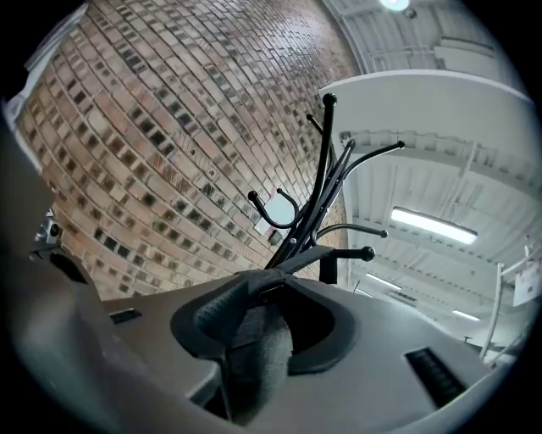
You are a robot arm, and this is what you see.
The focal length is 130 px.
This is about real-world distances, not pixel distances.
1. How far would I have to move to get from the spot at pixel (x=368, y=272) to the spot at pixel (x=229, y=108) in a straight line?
418.1 cm
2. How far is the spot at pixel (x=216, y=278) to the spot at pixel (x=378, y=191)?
217.1 cm
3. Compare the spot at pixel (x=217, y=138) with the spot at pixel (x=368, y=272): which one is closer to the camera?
the spot at pixel (x=217, y=138)
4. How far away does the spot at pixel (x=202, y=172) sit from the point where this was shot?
47.1 cm
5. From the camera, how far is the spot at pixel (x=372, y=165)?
129.7 cm
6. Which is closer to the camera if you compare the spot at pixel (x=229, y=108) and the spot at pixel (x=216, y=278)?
the spot at pixel (x=229, y=108)
